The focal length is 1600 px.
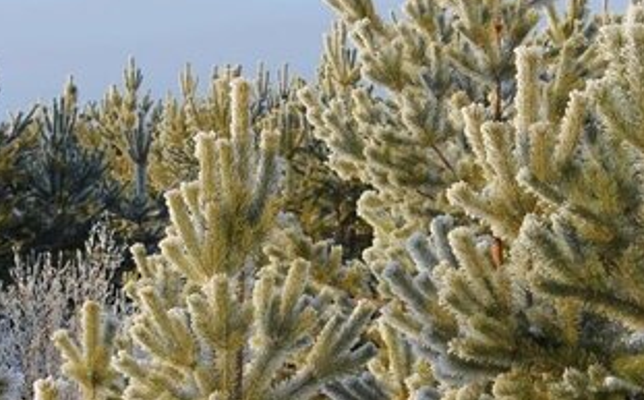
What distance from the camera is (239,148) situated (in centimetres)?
972

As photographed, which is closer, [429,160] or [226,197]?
[226,197]

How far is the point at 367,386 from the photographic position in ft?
34.0

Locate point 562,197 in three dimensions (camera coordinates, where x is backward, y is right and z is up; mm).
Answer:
(-8953, 1321, 10)

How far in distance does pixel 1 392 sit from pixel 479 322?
11.7 ft

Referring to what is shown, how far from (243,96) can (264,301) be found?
126 cm

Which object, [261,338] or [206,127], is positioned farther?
[206,127]

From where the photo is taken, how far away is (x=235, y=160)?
9627 mm

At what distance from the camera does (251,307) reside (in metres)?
9.42

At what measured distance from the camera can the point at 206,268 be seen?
9708 mm

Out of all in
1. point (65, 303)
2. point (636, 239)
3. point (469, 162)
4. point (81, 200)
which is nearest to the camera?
point (636, 239)

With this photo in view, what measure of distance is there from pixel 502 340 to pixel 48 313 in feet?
59.9

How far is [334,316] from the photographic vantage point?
10013mm

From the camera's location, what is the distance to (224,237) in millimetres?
9653

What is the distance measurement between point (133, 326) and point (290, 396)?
1.05 metres

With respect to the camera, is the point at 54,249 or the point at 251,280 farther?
the point at 54,249

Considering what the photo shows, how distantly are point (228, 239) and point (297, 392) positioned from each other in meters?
1.01

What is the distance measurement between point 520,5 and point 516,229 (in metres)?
3.68

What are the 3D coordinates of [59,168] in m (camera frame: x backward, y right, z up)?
(-31.11, -5.13, 0.61)

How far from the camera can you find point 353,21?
14255mm

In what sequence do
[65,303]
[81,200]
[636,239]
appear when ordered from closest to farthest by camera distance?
[636,239], [65,303], [81,200]

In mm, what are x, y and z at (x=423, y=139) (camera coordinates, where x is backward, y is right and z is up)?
(-13138, 821, 486)

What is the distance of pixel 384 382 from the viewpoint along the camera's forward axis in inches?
450
